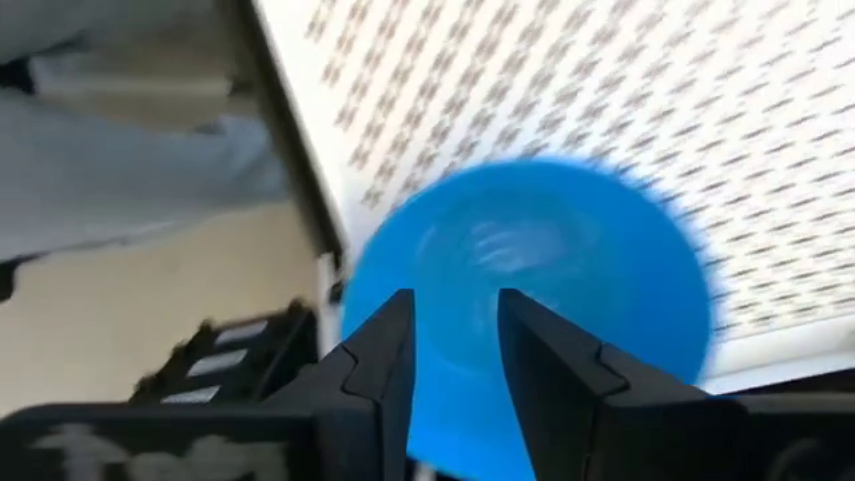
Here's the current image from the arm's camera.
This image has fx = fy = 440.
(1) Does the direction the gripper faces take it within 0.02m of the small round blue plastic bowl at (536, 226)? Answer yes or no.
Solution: no
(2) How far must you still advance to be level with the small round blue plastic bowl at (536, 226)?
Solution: 6.0cm
